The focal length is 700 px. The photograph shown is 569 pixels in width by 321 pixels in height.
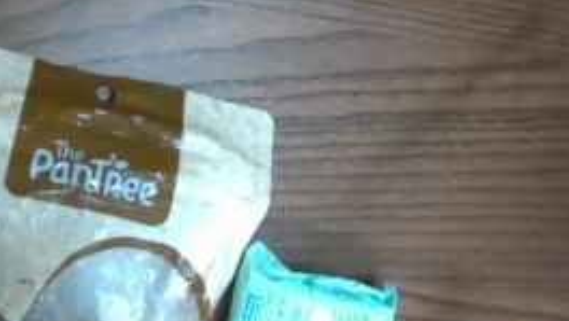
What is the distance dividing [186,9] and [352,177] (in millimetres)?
114

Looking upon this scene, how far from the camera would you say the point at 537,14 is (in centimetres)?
38.6

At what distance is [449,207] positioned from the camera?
37.3 centimetres

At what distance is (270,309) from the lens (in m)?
0.311

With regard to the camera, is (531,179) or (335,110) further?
(531,179)

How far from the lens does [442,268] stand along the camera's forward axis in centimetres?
37.4

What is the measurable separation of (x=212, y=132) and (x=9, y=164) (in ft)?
0.297

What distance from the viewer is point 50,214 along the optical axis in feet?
0.877

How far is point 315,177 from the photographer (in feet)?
1.133

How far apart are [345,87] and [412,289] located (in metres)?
0.105

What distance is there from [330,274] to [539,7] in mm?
174

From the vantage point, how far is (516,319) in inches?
15.39

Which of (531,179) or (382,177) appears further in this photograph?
(531,179)

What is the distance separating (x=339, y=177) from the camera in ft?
1.148

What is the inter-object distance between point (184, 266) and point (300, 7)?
0.133 m

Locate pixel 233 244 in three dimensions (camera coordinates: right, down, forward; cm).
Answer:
(-2.3, 3.7, 31.1)

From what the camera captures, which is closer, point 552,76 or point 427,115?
point 427,115

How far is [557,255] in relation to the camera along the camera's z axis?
0.398 meters

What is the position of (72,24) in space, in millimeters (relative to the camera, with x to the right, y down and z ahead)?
(-94, -60, 298)

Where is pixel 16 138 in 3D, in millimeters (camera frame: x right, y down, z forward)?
(-108, -8, 268)

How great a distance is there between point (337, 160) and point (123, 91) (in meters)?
0.110
